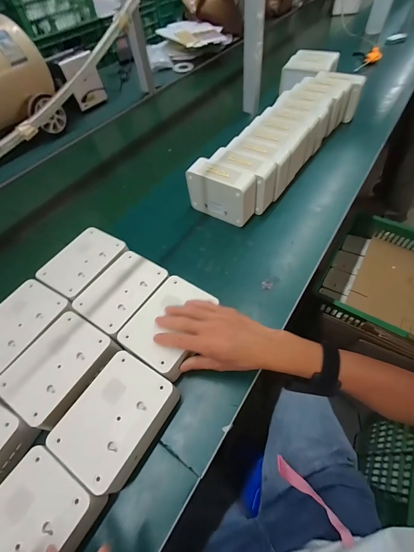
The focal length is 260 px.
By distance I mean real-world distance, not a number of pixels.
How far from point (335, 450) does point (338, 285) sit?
1.968 feet

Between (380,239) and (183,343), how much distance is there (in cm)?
98.5

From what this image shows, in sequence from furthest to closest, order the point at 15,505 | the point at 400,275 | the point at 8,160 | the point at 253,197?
1. the point at 400,275
2. the point at 8,160
3. the point at 253,197
4. the point at 15,505

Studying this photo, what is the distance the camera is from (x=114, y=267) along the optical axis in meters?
0.473

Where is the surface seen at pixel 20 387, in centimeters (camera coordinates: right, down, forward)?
(-25.6, 15.3, 36.9)

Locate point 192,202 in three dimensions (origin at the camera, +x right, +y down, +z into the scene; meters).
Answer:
(-0.032, -0.168, 0.599)

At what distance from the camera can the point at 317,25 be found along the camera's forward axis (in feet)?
4.709

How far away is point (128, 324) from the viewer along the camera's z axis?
1.341 ft

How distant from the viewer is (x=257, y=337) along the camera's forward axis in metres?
0.350

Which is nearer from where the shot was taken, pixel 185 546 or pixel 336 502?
pixel 336 502

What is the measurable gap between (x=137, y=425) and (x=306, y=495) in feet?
1.074

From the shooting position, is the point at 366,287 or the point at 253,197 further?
the point at 366,287

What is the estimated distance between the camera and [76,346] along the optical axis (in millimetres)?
392

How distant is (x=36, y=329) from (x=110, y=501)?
261mm

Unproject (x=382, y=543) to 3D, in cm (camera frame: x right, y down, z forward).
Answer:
(19.6, 29.9, 28.1)

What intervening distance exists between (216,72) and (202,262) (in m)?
0.991

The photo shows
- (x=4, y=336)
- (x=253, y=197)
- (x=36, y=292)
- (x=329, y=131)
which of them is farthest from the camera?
(x=329, y=131)

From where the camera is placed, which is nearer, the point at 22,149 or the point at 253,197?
the point at 253,197

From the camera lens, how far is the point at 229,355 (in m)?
0.347

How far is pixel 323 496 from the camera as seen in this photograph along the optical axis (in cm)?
42.9

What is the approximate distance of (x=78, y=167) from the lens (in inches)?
36.50

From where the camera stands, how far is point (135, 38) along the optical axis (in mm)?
873

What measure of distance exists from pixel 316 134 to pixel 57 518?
0.823 metres
